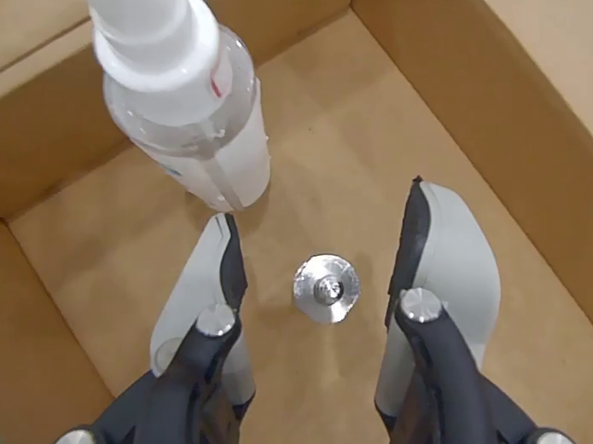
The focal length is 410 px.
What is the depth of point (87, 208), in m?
0.194
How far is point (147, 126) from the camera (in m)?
0.102
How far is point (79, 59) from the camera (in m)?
0.144
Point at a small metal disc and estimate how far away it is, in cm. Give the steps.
Pixel: (327, 284)
Opposite edges: (299, 267), (352, 307)
Size in pixels = sqrt((352 - 299)^2 + (307 - 267)^2) = 66 px
True size ≈ 3.2 cm
Depth = focal length * true size / size in pixels = 410 * 3.2 / 66 = 19.9 cm
